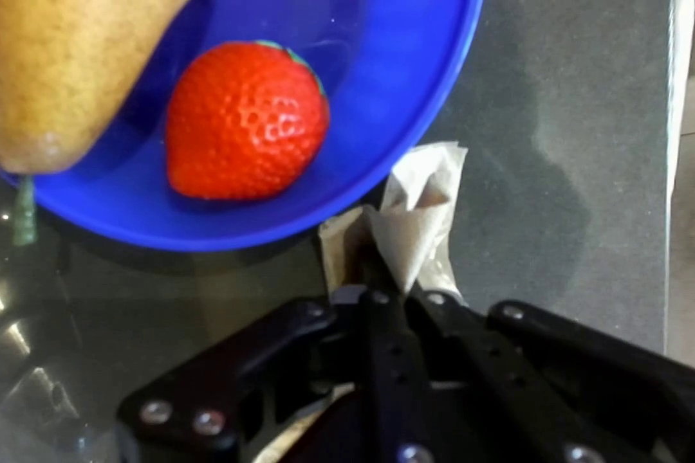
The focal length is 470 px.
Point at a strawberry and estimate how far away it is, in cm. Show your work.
Position in the image: (247, 123)
Edges: (166, 120), (329, 120)
Size in pixels = 329 - 166 = 163 px
Real size ~ 4.3 cm
Distance from the camera = focal length * real size / size in pixels = 470 * 4.3 / 163 = 12.4 cm
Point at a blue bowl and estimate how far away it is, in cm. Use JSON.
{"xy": [143, 224], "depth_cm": 12.8}
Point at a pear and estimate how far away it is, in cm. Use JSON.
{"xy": [60, 70], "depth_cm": 10.0}
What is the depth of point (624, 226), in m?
0.168
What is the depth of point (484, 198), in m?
0.166
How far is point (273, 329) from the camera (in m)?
0.111
